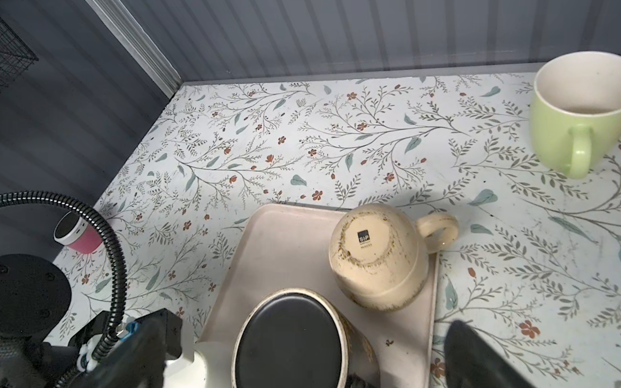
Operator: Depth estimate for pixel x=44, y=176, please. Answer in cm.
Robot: Around 65.5 cm.
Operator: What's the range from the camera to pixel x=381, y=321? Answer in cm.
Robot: Around 35.8 cm.
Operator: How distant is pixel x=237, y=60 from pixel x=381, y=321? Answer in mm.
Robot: Around 591 mm.
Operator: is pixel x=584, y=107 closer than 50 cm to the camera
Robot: Yes.
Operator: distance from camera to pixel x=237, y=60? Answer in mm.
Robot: Around 704 mm.
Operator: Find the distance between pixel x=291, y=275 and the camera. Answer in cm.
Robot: Around 42.4 cm.
